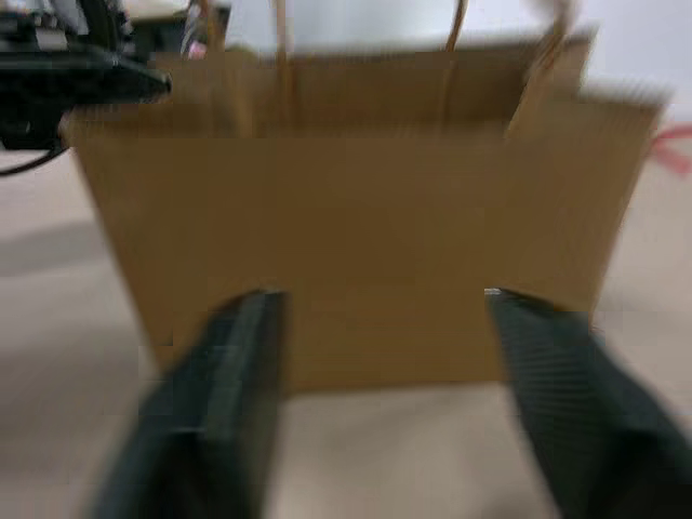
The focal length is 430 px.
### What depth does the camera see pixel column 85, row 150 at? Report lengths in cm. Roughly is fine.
Approx. 13 cm

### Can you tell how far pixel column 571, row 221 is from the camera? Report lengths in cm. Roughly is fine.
Approx. 15 cm

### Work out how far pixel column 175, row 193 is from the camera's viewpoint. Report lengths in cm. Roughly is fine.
Approx. 14 cm

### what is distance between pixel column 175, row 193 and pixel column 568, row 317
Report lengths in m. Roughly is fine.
Approx. 0.12 m

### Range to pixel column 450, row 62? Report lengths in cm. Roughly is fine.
Approx. 26 cm

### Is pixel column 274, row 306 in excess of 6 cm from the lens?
Yes

